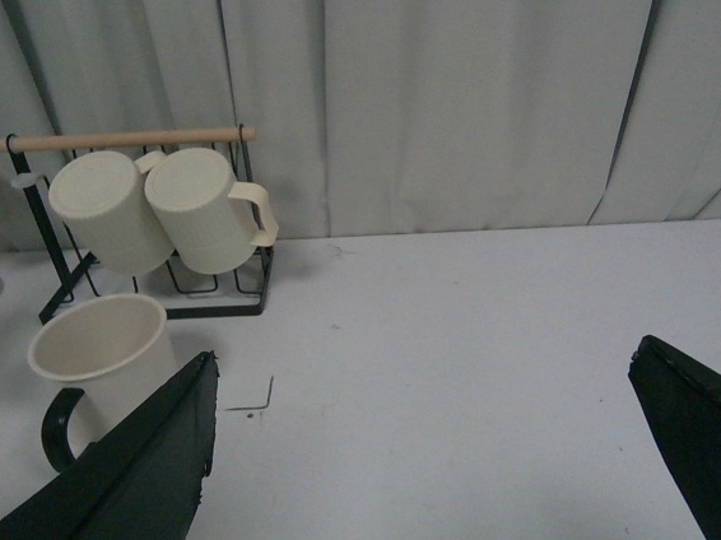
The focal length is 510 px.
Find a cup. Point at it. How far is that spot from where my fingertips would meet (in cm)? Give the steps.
Where the fingertips would meet: pixel (403, 354), depth ≈ 10.0 cm
Cup: pixel (198, 199), depth ≈ 42.2 cm
Ahead = object depth - fingertip depth = 42.2 - 10.0 = 32.2 cm
Right of the fingertips ≈ -14.6 cm
Down from the fingertips ≈ -5.7 cm
Total distance = √(ahead² + right² + down²) = √(32.2² + (-14.6)² + (-5.7)²) = 35.8 cm
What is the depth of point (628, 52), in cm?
51.4
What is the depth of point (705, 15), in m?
0.491
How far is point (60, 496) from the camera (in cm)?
6.4
